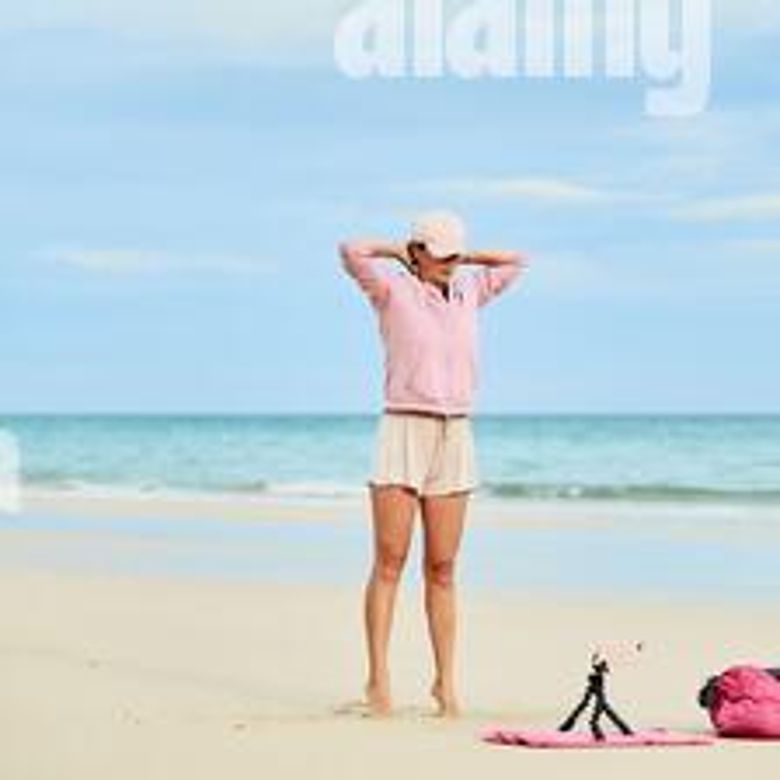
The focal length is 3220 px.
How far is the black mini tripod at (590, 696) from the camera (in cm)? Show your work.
Edges: (597, 650), (597, 741)
Physical span: about 25.0 cm
Span in pixels = 741 - 650 = 91 px
Depth = focal length * physical span / span in pixels = 3220 * 25.0 / 91 = 884.6 cm
